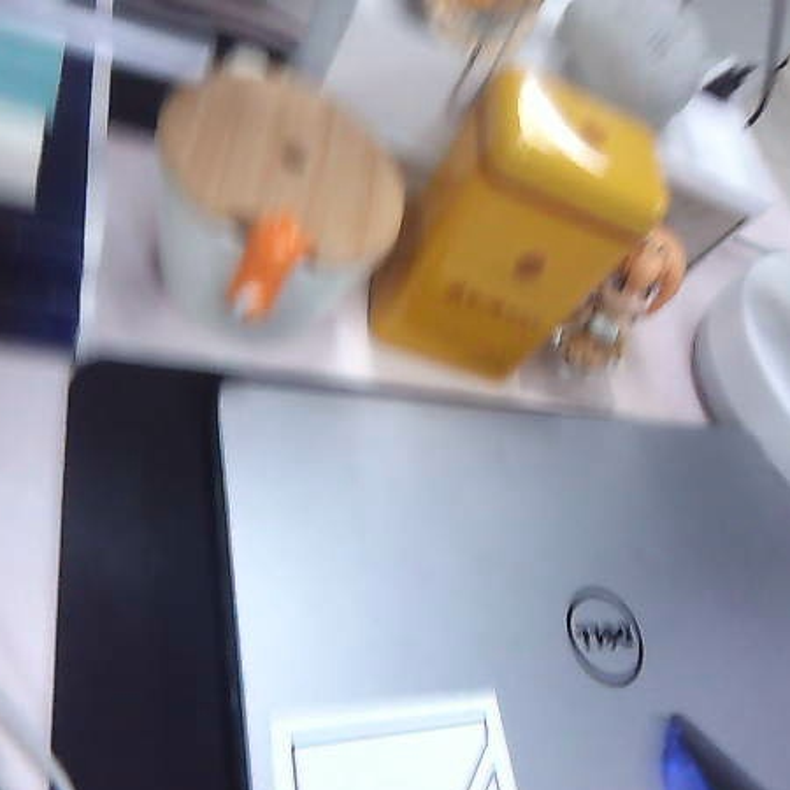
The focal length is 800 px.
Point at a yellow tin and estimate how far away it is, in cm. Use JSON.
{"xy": [525, 218], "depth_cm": 34.7}
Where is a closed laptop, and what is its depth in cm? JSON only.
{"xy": [534, 599], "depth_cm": 34.9}
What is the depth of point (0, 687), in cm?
26.0
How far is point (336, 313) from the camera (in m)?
0.41
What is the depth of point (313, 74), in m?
0.38
